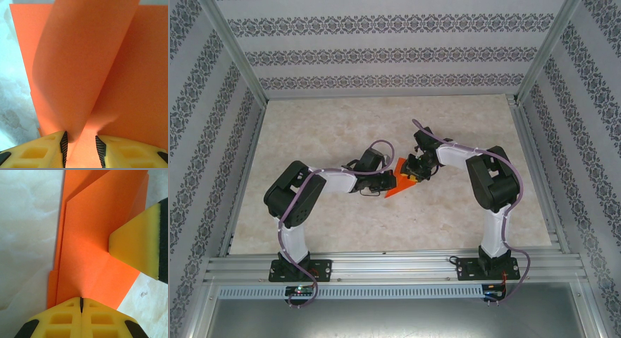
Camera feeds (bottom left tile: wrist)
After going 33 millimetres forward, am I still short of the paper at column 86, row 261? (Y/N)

N.

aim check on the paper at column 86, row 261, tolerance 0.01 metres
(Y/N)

N.

